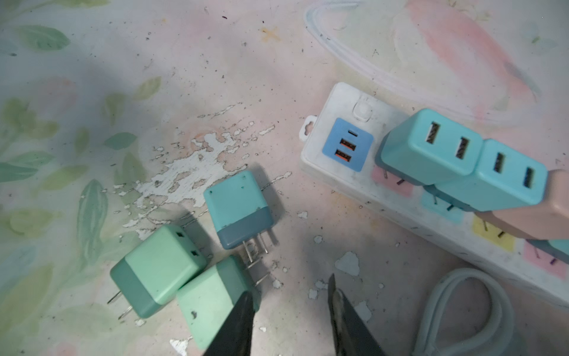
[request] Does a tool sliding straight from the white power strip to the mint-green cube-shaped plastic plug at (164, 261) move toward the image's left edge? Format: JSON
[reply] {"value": "yes"}
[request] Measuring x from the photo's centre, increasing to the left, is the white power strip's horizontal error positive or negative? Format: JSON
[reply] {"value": "negative"}
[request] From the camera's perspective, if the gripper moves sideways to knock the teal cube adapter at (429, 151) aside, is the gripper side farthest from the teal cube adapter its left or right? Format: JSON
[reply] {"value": "left"}
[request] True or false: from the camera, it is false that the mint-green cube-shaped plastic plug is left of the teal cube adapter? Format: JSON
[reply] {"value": "false"}
